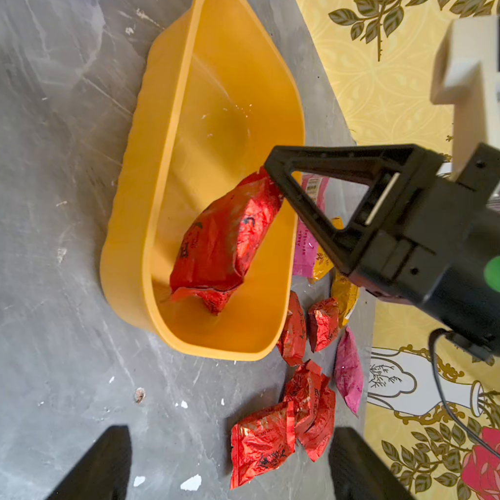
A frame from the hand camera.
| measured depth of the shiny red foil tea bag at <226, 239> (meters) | 0.202 |
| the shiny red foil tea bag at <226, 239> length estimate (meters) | 0.088 |
